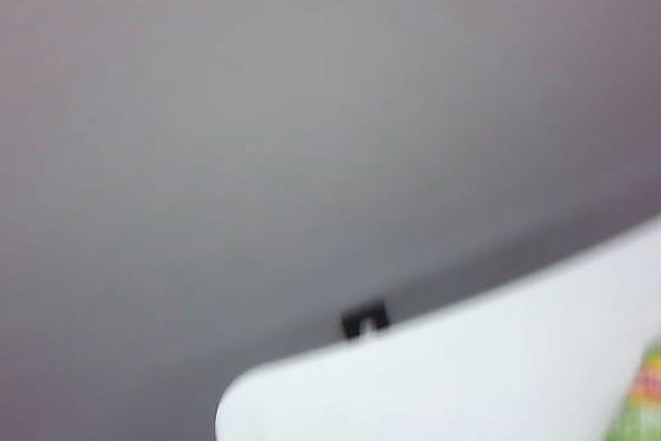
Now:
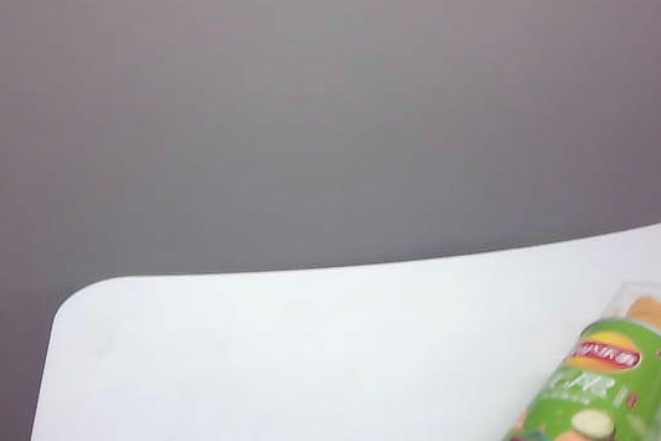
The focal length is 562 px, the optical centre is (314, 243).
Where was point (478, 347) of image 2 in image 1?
[560, 378]
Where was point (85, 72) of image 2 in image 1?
[177, 190]
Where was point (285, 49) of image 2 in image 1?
[332, 119]
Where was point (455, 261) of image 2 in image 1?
[527, 292]
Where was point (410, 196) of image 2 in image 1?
[481, 201]
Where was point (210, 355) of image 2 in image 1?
[341, 433]
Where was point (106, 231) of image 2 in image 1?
[226, 304]
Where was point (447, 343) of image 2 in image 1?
[533, 380]
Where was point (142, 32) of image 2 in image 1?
[212, 146]
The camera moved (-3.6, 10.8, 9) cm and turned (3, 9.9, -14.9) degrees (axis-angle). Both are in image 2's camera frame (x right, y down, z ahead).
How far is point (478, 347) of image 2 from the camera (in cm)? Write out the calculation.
In image 1: (560, 378)
Lens distortion: small
Corrected for the turn = (560, 378) rotated by (-3, -9.9, 14.9) degrees = (411, 446)
Shift in y = 446 − 347 = 99 px
Pixels from centre = 446 − 243 = 203 px
Depth = (focal length × move down − pixels from centre × move ahead) / shift = (562 × 10.8 − 203 × 9) / 99 = (6069.6 − 1827) / 99 = 4242.6 / 99 = 42.9 cm
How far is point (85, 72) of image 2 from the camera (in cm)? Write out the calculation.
In image 1: (177, 190)
Lens distortion: small
Corrected for the turn = (177, 190) rotated by (-3, -9.9, 14.9) degrees = (87, 169)
Shift in y = 169 − 72 = 97 px
Pixels from centre = 169 − 243 = -74 px
Depth = (focal length × move down − pixels from centre × move ahead) / shift = (562 × 10.8 − (-74) × 9) / 97 = (6069.6 − (-666)) / 97 = 6735.6 / 97 = 69.4 cm
